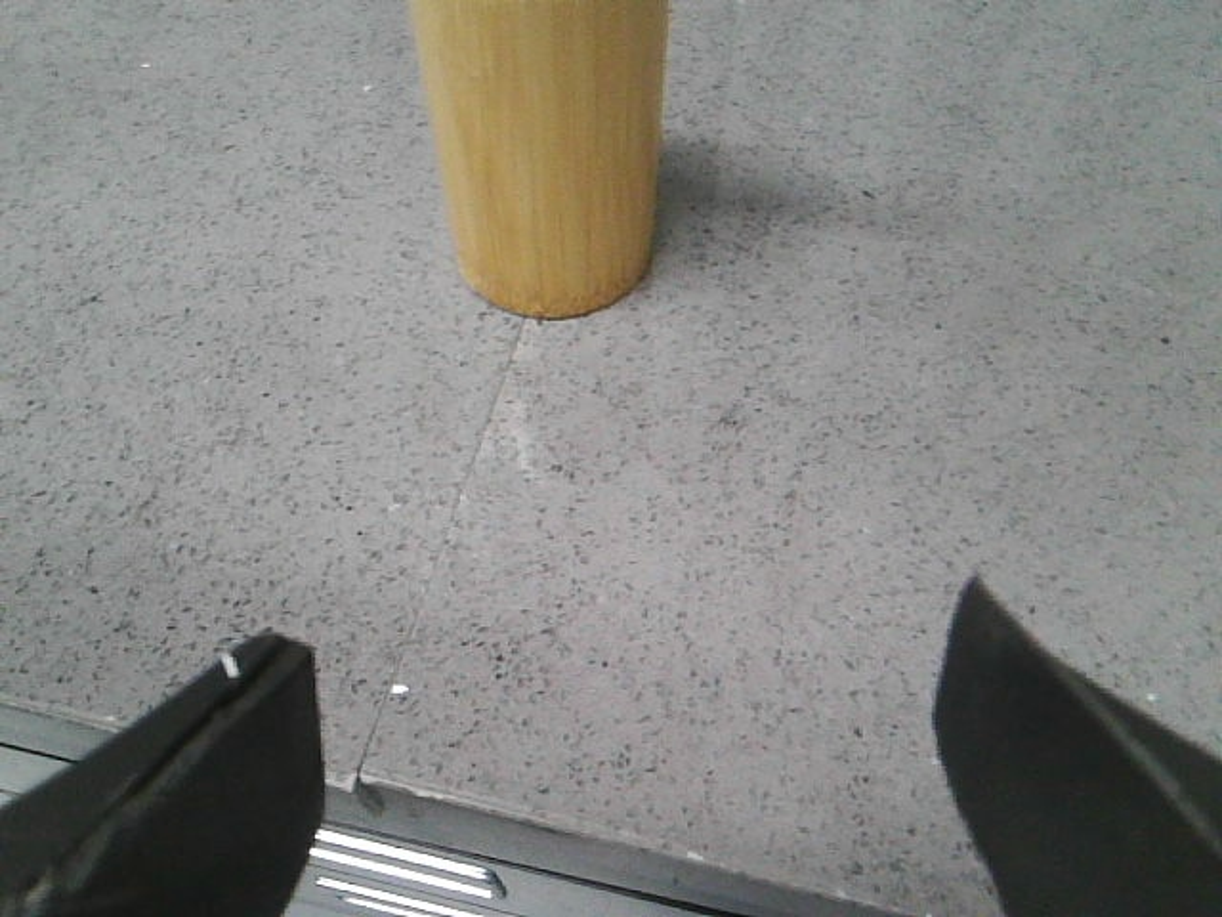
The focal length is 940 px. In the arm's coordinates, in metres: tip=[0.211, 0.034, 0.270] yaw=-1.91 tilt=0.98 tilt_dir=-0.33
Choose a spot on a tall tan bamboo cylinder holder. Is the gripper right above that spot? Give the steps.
Tall tan bamboo cylinder holder: pixel (541, 86)
Going straight down, the gripper lands: below the picture
Offset right in the picture ≈ -0.023 m
Offset up in the picture ≈ 0.202 m
Picture right, in the arm's axes = (cos(yaw), sin(yaw)) = (cos(-1.91), sin(-1.91)) = (-0.333, -0.943)
Picture up, in the arm's axes = (-sin(yaw), cos(yaw)) = (0.943, -0.333)
Move = offset right * picture right + offset up * picture up = -0.023 * (-0.333, -0.943) + 0.202 * (0.943, -0.333) = (0.198, -0.046) m
New position = tip + move = (0.211, 0.034) + (0.198, -0.046) = (0.409, -0.012) m
Length of the move = sqrt(0.198^2 + (-0.046)^2) = 0.203 m
Lined up (within 0.02 m)? 0.203 >= 0.02, so no
